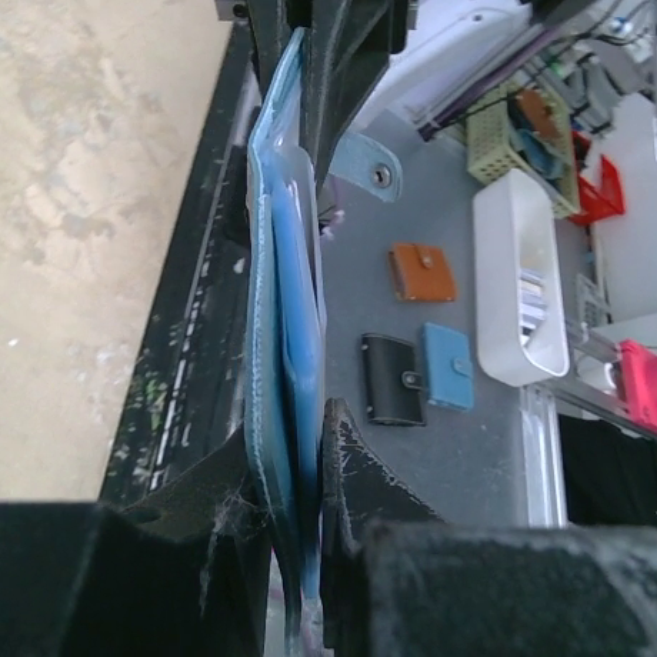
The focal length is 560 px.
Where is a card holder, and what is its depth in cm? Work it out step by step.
Pixel: (393, 379)
Edge pixels: (390, 337), (395, 424)
Size in pixels = √((395 - 390)² + (424 - 337)²) = 87 px
True size ≈ 10.4 cm
Distance = focal length · true size / size in pixels = 560 · 10.4 / 87 = 66.9 cm
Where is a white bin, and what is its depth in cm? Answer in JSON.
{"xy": [514, 220], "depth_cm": 81.9}
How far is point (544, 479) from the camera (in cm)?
78.4
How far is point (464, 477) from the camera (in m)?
0.691
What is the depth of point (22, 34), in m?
0.536
